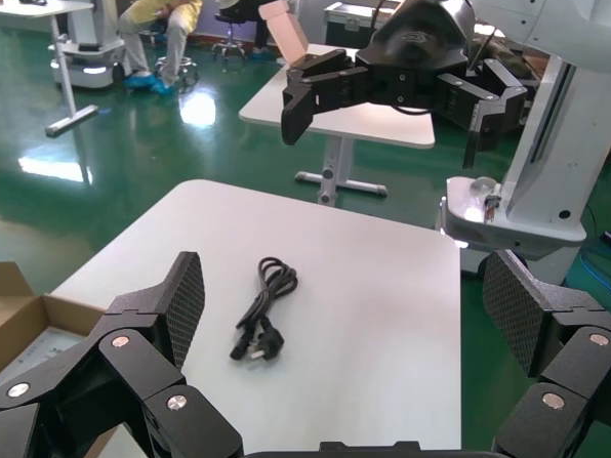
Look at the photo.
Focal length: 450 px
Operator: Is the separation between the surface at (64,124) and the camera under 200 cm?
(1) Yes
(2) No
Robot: (2)
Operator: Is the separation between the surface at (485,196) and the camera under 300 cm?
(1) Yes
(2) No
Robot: (1)
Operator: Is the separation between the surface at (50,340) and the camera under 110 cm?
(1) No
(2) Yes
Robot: (2)
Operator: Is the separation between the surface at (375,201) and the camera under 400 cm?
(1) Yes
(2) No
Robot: (1)
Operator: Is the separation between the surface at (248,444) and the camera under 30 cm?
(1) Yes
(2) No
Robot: (2)
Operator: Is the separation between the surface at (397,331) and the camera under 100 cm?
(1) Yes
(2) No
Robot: (1)
